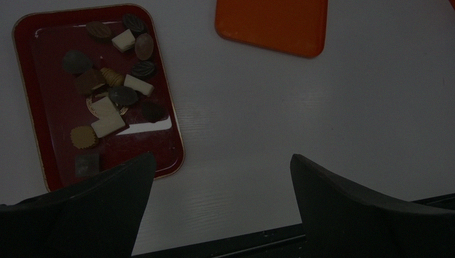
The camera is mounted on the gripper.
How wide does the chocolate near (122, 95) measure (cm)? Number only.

3.6

